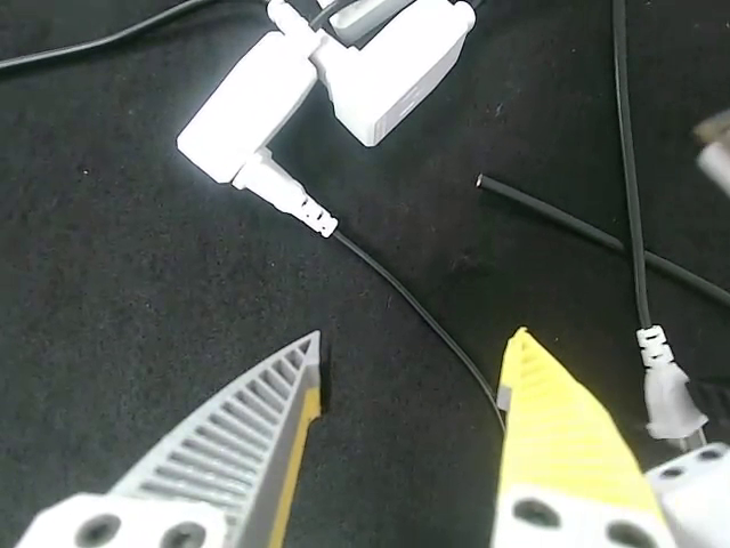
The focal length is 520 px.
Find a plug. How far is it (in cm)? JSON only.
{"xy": [678, 421], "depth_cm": 18.3}
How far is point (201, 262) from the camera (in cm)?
19.1
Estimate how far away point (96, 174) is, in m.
0.191
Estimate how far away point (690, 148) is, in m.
0.198
